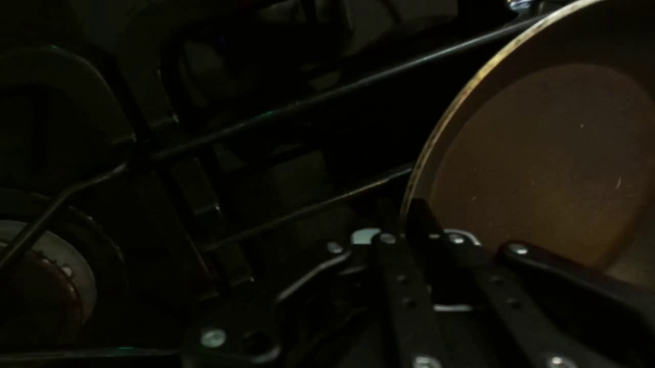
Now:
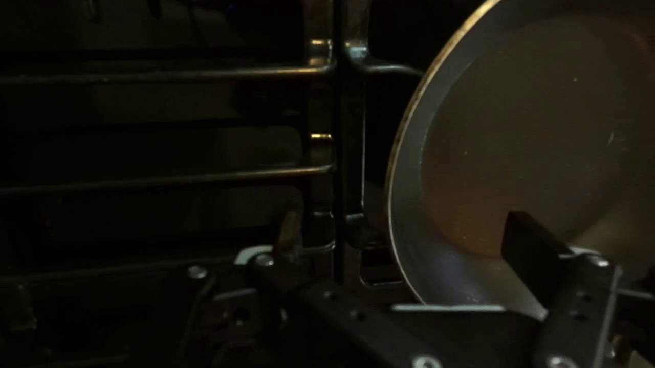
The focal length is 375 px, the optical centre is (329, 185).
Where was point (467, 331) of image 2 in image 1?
on the gripper
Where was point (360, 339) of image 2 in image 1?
on the gripper
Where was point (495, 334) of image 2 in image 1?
on the gripper
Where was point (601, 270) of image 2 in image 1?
on the gripper
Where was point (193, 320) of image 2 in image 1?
on the gripper
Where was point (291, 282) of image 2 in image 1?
on the gripper
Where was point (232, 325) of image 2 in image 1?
on the gripper
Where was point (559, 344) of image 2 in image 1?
on the gripper
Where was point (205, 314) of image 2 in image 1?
on the gripper
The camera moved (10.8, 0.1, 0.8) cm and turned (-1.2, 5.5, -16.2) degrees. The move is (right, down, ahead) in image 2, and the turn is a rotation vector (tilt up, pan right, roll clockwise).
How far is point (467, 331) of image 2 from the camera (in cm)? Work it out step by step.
In image 1: it moves with the camera, so can't triangulate
Depth ~ 8.8 cm
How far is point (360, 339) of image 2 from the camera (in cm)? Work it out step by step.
In image 1: it moves with the camera, so can't triangulate
Depth ~ 7.6 cm
